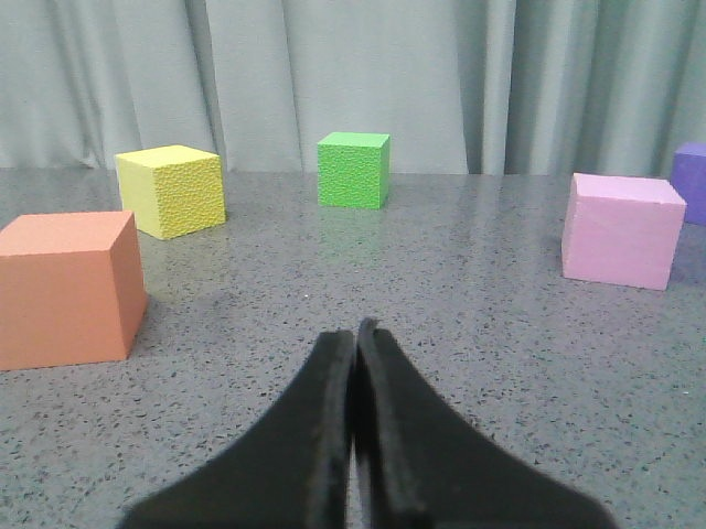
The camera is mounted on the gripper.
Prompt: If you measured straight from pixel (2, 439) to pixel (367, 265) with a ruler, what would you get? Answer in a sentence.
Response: That's roughly 0.237 m.

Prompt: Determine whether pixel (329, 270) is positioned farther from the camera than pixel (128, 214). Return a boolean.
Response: True

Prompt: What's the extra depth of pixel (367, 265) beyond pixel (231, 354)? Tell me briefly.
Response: Around 0.107 m deeper.

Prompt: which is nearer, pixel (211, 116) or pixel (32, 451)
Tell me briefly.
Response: Pixel (32, 451), I think.

